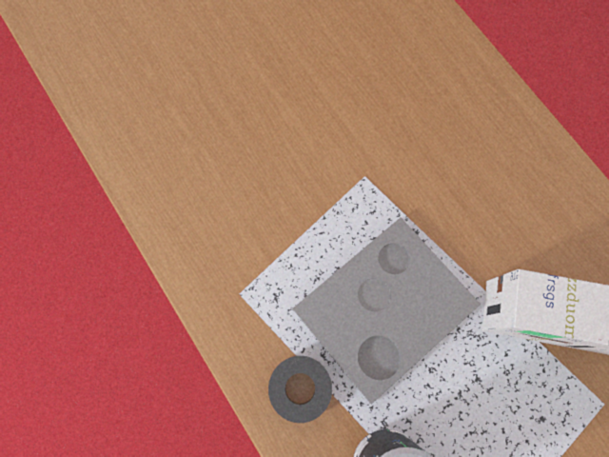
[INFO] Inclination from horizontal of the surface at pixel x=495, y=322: 90°
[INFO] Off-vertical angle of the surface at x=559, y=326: 90°
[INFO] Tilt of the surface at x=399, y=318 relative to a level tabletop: 0°
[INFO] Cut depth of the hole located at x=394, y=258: 0.2 inches
